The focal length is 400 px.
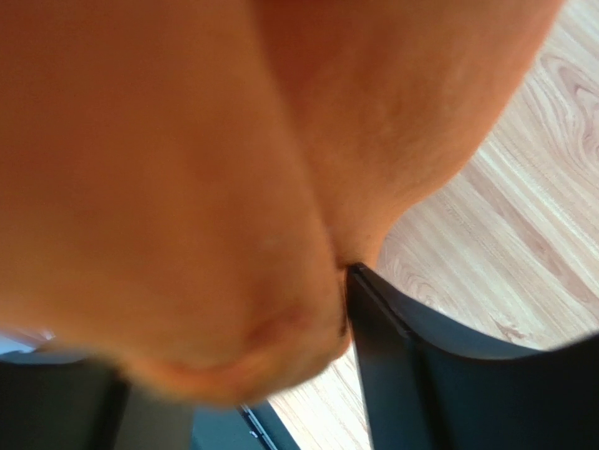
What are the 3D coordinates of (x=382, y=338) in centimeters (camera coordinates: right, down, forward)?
(2.0, 2.7, 9.6)

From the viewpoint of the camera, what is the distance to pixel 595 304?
328 mm

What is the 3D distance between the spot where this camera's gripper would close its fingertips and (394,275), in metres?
0.23

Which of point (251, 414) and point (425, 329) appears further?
point (251, 414)

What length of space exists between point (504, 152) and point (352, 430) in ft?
0.89

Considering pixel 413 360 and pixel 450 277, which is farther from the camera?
pixel 450 277

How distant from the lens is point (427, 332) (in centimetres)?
8.3

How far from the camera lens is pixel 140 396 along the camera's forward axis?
0.08 meters

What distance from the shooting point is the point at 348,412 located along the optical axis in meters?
0.35

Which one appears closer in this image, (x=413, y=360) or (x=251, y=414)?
(x=413, y=360)

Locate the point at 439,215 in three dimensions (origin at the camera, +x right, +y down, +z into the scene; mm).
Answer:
(120, -8, 354)

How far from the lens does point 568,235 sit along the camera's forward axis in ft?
1.10

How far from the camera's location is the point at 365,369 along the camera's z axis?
0.12 m

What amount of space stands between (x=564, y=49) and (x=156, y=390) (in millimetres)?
412

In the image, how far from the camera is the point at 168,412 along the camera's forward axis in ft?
0.31

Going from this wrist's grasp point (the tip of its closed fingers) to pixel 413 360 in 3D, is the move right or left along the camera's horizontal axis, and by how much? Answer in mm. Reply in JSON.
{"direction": "right", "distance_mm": 29}

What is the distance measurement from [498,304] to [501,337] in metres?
0.03

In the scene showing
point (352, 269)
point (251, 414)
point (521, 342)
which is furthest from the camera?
point (251, 414)

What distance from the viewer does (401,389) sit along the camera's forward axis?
0.270 feet

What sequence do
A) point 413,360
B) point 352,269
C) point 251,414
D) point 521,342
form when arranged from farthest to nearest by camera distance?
point 251,414, point 521,342, point 352,269, point 413,360

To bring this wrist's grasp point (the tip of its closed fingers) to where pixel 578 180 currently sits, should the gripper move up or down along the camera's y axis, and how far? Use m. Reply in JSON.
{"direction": "up", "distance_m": 0.053}

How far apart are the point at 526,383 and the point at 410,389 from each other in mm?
33

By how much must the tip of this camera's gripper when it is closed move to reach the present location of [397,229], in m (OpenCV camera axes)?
(0.094, -0.013, 0.209)

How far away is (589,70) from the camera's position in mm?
346

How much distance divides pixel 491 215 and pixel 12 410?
1.184ft

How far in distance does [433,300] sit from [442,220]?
0.226 feet

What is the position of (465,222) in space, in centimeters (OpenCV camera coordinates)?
(14.1, -0.2, 35.0)
